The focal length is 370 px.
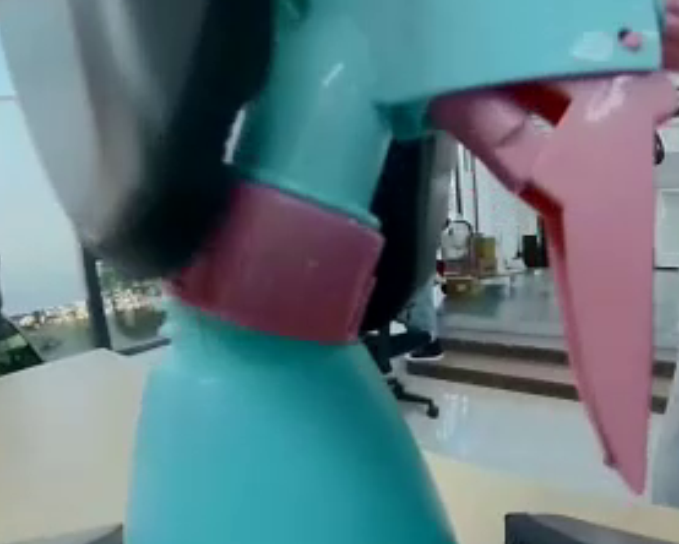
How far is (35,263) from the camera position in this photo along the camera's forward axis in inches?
68.54

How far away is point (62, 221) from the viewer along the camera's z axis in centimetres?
187.3

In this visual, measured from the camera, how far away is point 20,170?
1.702 m

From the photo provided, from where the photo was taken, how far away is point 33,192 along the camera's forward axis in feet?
5.755

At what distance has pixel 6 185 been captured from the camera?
1.636 meters
